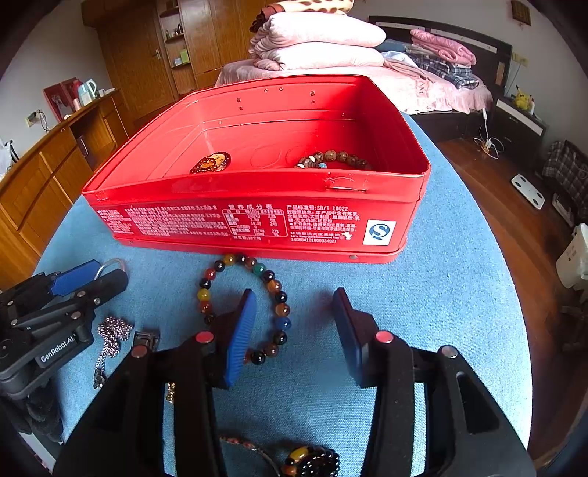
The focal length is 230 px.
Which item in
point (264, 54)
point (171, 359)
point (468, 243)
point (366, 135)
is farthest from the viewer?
point (264, 54)

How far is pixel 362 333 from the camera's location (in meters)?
0.078

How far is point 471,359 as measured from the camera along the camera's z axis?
8.7cm

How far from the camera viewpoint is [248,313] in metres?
0.104

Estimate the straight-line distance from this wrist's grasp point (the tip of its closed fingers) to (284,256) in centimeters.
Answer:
2.9

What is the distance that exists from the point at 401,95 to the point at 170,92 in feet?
11.181

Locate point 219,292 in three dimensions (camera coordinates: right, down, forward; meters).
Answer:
(-0.047, 0.032, 0.132)

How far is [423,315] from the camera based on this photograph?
11.0 centimetres

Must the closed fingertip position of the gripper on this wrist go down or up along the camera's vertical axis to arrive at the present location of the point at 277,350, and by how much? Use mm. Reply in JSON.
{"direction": "down", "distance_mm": 20}

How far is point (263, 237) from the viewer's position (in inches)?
5.00

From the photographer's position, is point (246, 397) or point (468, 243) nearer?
point (246, 397)

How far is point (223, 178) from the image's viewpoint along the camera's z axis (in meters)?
0.096

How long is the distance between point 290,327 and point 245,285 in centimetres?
3.9

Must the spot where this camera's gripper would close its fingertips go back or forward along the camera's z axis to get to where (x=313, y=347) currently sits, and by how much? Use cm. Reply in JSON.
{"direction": "back", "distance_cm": 2.2}

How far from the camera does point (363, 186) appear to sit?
90mm

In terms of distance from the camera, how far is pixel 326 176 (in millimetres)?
90

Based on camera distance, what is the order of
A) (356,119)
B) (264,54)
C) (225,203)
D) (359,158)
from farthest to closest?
(264,54) > (356,119) > (359,158) > (225,203)

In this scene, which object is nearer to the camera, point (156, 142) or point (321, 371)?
point (321, 371)

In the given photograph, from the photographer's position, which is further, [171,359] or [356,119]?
[356,119]

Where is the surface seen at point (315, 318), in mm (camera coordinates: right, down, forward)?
(11, 42, 118)

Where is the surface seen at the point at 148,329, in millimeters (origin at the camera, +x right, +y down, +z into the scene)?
(-97, 59, 118)

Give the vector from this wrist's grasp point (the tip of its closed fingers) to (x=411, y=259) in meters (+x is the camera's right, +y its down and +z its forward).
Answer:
(0.075, -0.024, 0.005)

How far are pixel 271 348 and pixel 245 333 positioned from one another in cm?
2.1

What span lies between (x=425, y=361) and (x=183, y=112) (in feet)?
1.123

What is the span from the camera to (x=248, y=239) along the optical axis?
13.1 cm

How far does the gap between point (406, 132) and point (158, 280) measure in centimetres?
19.4

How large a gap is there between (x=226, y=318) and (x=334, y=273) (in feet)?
0.231
